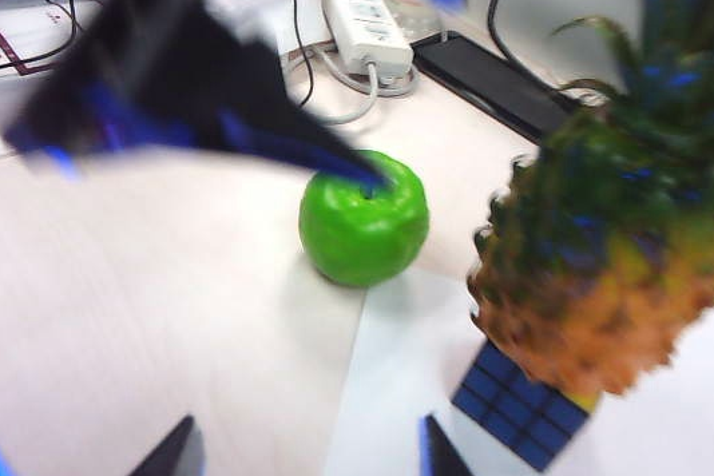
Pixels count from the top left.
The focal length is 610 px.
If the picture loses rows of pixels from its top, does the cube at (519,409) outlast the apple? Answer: yes
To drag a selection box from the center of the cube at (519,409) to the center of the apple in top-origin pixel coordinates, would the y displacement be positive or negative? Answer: negative
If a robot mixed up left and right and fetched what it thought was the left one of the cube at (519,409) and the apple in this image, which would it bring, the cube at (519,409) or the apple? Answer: the cube
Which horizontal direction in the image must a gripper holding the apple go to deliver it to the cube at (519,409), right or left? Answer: right
